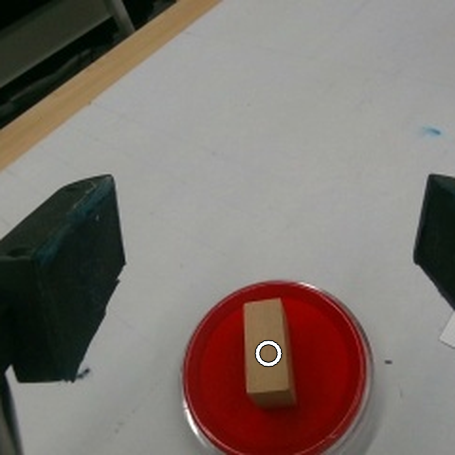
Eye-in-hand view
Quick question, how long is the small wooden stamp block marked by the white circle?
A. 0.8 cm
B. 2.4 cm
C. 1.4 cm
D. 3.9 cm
D
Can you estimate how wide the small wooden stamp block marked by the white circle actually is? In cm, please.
1.6 cm
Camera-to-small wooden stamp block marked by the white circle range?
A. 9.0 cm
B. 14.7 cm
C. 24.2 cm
B
